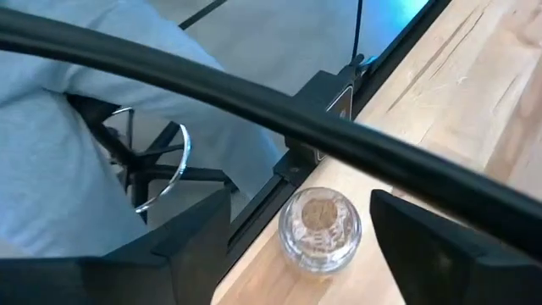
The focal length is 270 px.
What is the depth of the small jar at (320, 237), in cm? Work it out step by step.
Physical size ≈ 5.7 cm
Edge pixels: (320, 187), (320, 274)
Size in pixels = 274 - 187 = 87 px
Depth = focal length · physical size / size in pixels = 270 · 5.7 / 87 = 17.7 cm
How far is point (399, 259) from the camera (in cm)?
8.5
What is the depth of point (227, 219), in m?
0.10
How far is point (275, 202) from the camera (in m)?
0.20
